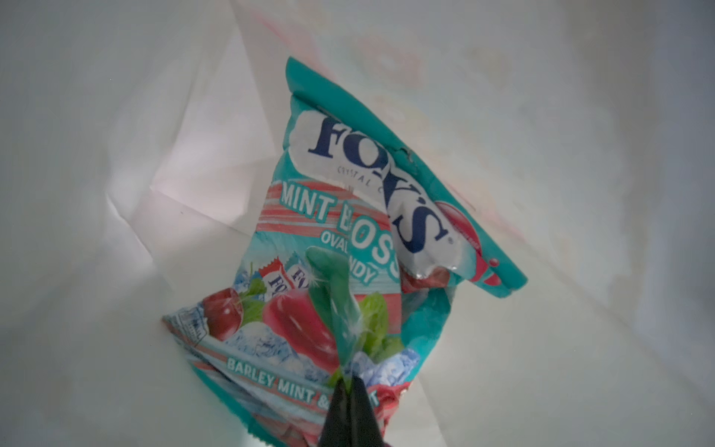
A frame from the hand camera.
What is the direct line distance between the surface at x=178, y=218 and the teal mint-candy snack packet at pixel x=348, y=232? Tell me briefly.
I'd say 0.114 m.
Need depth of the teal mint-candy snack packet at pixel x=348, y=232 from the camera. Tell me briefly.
0.102 m or so.
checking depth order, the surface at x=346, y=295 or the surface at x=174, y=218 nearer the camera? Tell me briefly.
the surface at x=346, y=295
